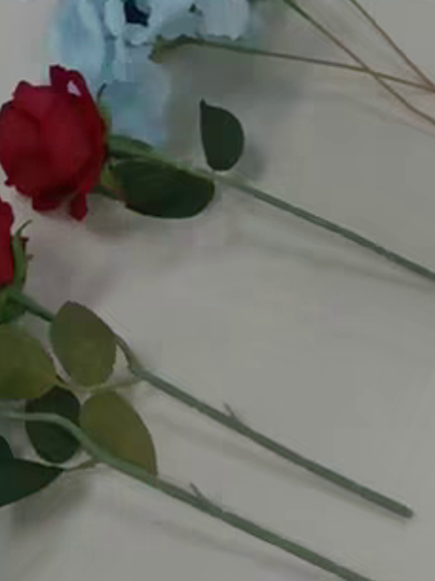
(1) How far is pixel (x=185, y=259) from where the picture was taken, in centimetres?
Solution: Approximately 47.9 cm
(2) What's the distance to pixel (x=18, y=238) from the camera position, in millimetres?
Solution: Approximately 407 mm
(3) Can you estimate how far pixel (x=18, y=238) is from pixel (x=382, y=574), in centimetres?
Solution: Approximately 26.4 cm
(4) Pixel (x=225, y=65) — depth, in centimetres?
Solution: Approximately 58.7 cm
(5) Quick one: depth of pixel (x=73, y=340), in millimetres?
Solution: Approximately 383 mm
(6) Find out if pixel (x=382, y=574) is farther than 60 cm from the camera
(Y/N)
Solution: N
